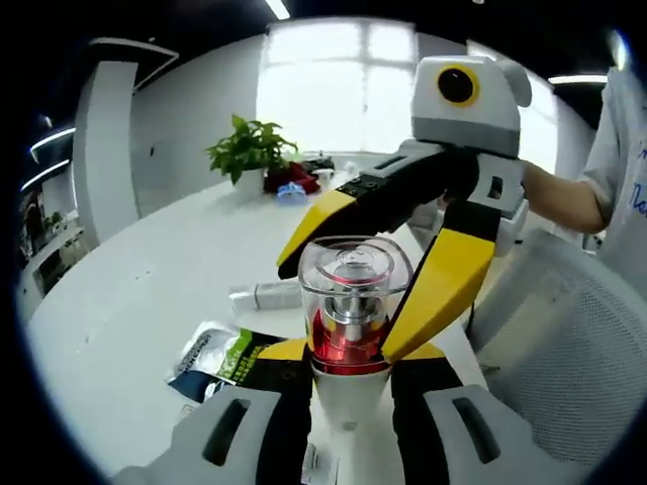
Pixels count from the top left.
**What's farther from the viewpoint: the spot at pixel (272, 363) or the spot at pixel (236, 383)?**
the spot at pixel (236, 383)

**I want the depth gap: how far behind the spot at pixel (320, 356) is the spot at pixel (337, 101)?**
173.5 cm

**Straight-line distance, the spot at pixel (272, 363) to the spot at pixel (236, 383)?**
14.6 cm

